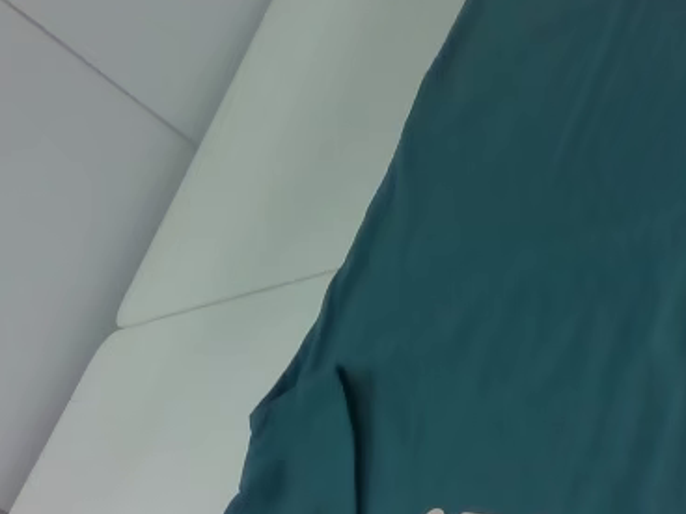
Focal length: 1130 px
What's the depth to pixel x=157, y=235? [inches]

40 inches

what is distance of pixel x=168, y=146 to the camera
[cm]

107 centimeters

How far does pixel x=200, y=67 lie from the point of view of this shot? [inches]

43 inches

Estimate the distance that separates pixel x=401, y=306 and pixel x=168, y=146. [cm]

50 centimeters

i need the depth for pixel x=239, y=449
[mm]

680 millimeters

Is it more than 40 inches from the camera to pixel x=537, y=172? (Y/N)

N

